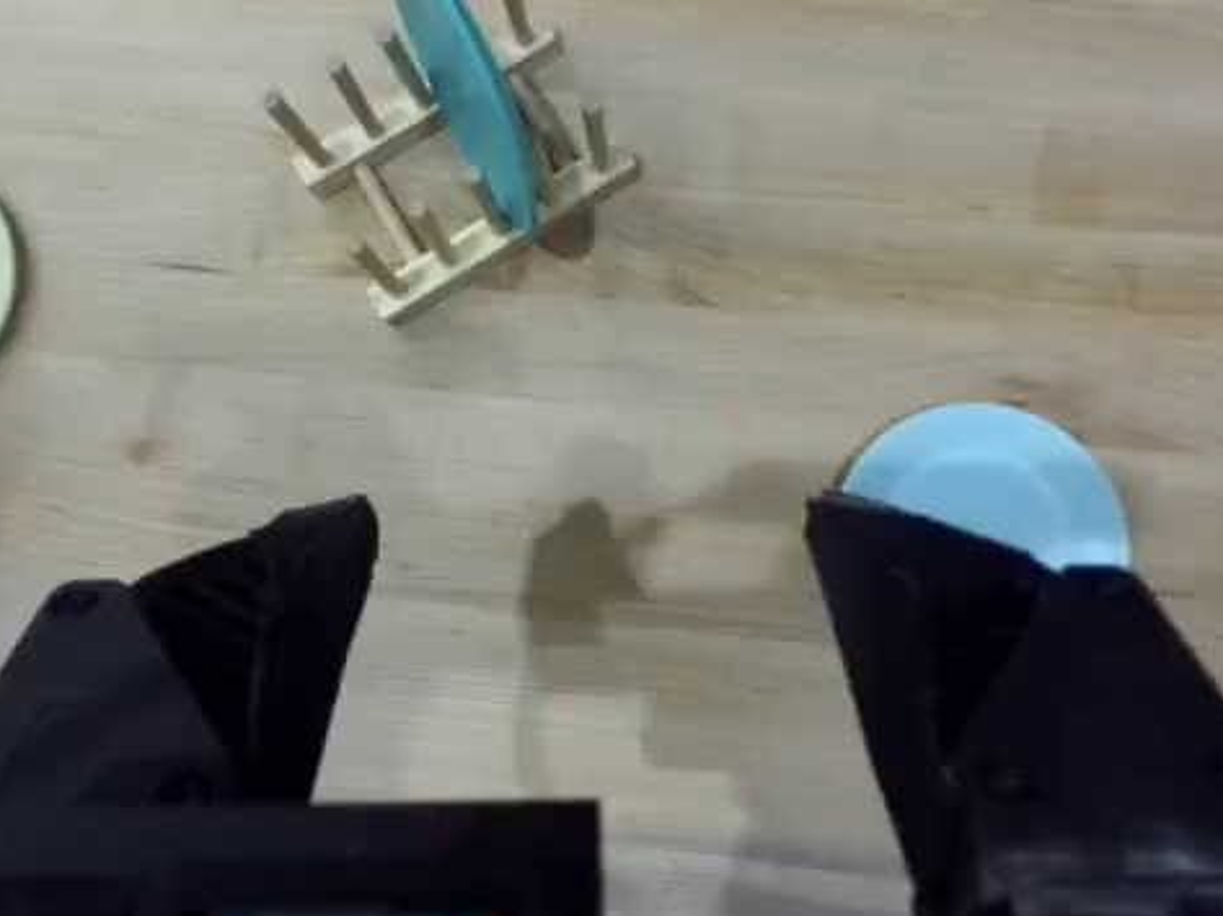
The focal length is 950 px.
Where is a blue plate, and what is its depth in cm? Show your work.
Location: (976, 479)
Opposite edges: (881, 432), (1126, 521)
Apparent span = √((1126 - 881)² + (521 - 432)²) = 261 px
Physical span ≈ 10.0 cm
Depth = focal length · physical span / apparent span = 950 · 10.0 / 261 = 36.4 cm
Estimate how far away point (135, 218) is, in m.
0.429
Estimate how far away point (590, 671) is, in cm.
39.1
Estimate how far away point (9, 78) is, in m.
0.442
